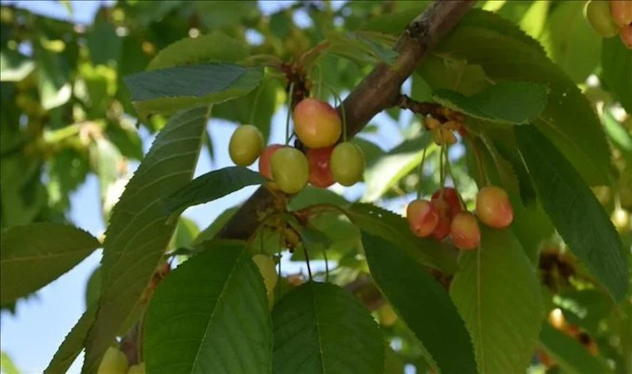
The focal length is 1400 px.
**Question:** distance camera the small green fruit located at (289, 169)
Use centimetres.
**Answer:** That's 52.5 centimeters.

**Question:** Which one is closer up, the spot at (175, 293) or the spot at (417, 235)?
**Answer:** I'd say the spot at (175, 293).

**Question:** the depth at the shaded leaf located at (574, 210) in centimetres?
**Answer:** The depth is 51.3 centimeters.

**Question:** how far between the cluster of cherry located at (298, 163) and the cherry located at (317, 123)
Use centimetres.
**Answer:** 1.7 centimeters

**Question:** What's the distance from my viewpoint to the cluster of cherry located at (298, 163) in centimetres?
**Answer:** Roughly 52.9 centimeters from the viewpoint.

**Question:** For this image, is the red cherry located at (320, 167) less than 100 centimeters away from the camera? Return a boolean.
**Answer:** true

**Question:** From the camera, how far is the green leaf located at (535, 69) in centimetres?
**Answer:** The camera is 54.7 centimeters from the green leaf located at (535, 69).

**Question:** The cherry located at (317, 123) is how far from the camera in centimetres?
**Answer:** About 53.0 centimeters.

